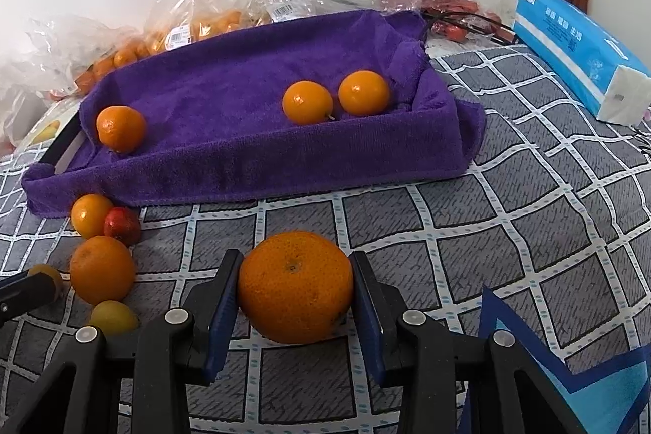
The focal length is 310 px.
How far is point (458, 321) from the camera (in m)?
0.105
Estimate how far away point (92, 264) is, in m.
0.131
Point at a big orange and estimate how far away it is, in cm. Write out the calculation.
Pixel: (296, 278)
Endpoints: (238, 287), (352, 287)
Span in pixels = 352 - 238 = 114 px
Physical span ≈ 3.8 cm
Distance = focal length * physical span / span in pixels = 310 * 3.8 / 114 = 10.3 cm
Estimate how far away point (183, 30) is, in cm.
38.2
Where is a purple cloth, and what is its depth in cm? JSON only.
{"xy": [204, 79], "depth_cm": 30.8}
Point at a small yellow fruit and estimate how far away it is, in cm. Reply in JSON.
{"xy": [113, 316], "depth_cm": 12.0}
